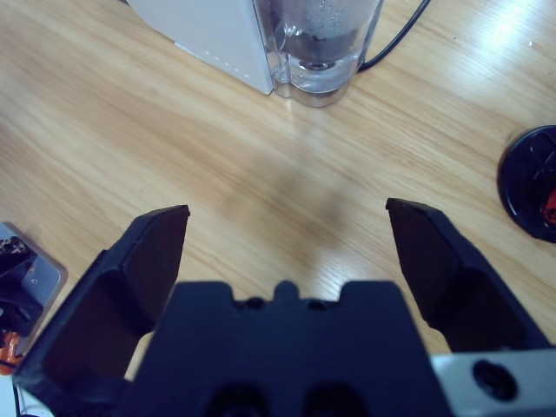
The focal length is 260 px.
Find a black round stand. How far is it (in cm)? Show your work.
Pixel: (532, 182)
Endpoints: (526, 132), (526, 232)
Apparent size = 232 - 132 = 100 px
Real size ≈ 9.2 cm
Distance from the camera = focal length * real size / apparent size = 260 * 9.2 / 100 = 23.9 cm
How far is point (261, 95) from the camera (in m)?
0.270
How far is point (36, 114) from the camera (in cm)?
29.3
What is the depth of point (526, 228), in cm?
23.0
